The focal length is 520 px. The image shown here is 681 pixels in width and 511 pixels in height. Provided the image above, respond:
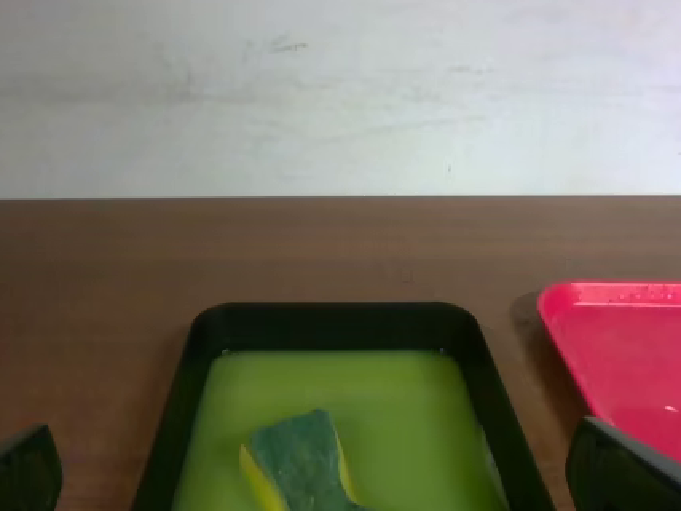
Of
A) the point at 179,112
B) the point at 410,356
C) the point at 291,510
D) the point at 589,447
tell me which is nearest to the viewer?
the point at 589,447

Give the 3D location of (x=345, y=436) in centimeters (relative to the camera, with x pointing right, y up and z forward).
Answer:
(0.2, -10.6, 30.2)

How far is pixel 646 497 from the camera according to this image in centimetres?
7.4

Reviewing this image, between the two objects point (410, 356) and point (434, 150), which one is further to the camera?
point (434, 150)

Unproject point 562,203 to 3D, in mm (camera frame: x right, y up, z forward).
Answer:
(256, 60, 611)

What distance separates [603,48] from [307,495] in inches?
21.00

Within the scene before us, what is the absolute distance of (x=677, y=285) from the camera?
430mm

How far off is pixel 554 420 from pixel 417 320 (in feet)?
0.346

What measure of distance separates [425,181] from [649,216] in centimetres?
24.9

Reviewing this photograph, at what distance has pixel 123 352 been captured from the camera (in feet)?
1.206

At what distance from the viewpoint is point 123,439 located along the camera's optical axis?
0.298 meters

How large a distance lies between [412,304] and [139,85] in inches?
15.26

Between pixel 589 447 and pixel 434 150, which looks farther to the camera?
pixel 434 150

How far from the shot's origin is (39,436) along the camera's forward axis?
86mm

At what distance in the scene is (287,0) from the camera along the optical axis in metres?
0.513

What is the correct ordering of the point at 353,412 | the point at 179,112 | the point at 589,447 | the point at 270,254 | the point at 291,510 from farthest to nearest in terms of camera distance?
the point at 179,112 > the point at 270,254 > the point at 353,412 > the point at 291,510 > the point at 589,447

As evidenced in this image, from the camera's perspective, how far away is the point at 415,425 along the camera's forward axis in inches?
12.24

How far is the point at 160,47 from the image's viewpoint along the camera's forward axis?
20.79 inches

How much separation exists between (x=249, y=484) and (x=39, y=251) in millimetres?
357

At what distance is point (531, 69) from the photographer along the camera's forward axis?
0.555 m

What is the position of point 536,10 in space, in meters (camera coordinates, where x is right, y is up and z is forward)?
(0.195, 0.244, 0.528)

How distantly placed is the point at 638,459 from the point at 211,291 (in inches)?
15.50
